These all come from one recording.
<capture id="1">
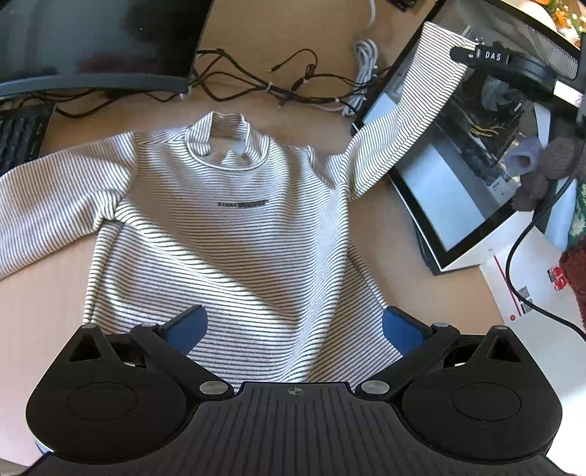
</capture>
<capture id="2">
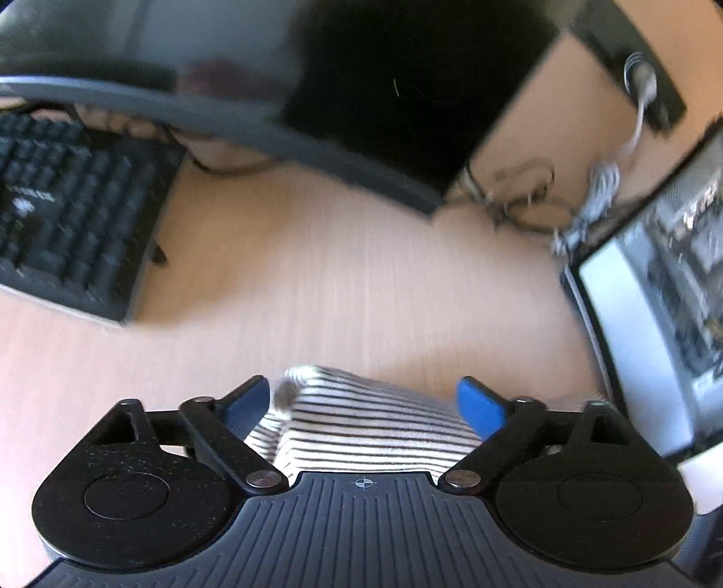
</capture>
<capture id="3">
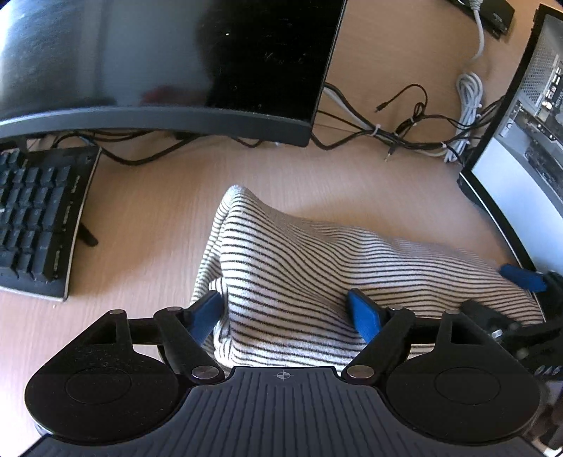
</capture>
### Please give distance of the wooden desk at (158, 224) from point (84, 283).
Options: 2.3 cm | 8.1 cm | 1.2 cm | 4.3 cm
8.1 cm

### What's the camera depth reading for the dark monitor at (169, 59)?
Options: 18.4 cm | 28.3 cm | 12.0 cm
12.0 cm

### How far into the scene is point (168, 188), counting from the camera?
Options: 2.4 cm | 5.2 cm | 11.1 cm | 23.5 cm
23.5 cm

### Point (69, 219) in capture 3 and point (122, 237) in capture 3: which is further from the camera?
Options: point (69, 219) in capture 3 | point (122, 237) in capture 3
point (122, 237) in capture 3

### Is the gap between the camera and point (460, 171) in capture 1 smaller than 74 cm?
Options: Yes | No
Yes

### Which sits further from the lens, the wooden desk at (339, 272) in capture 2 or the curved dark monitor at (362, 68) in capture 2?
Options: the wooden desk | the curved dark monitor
the wooden desk

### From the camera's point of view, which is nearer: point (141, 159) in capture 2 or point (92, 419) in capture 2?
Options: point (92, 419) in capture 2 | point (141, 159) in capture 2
point (92, 419) in capture 2

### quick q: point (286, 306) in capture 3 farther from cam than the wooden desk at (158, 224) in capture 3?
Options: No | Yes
No

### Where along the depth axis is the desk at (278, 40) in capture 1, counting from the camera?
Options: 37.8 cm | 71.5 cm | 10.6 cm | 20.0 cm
37.8 cm

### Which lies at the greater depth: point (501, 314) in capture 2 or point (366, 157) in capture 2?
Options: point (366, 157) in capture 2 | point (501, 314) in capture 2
point (501, 314) in capture 2

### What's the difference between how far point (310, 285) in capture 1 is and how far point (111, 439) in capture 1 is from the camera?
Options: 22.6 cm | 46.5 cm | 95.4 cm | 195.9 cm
22.6 cm

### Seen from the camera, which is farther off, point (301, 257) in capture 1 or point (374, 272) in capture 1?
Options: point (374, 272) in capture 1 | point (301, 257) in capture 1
point (374, 272) in capture 1

